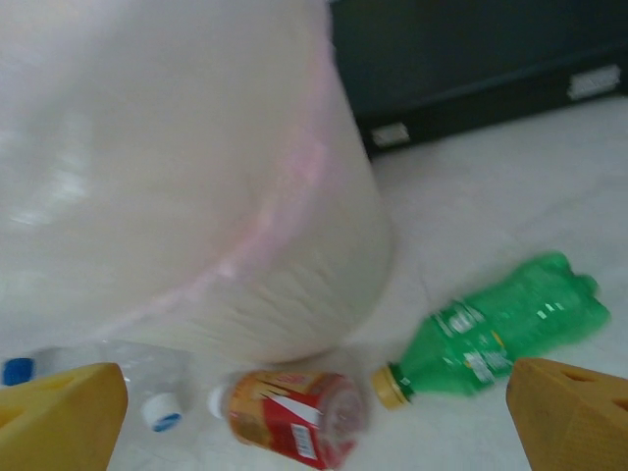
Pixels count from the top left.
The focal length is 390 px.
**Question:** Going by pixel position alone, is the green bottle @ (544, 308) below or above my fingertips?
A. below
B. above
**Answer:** B.

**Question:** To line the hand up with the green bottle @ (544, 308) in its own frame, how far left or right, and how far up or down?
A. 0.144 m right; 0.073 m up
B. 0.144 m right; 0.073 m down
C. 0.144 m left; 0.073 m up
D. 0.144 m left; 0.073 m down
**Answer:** B.

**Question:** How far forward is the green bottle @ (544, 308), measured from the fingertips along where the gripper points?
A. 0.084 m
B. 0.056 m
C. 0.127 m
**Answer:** C.

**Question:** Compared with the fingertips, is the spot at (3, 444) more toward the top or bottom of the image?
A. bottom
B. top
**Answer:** A.

